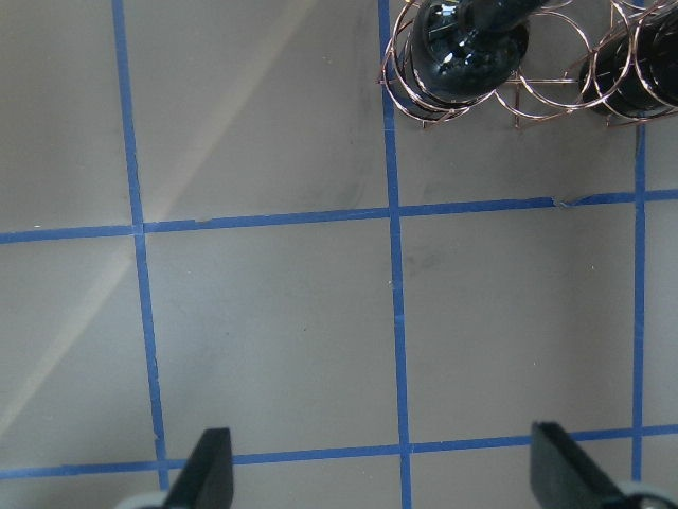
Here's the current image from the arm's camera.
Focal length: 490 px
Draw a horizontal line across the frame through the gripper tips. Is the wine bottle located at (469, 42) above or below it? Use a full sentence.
In the frame, the wine bottle located at (469, 42) is above the gripper tips.

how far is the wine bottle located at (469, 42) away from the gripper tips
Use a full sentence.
The gap between the jaw tips and the wine bottle located at (469, 42) is about 22.3 centimeters.

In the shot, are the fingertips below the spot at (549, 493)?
No.

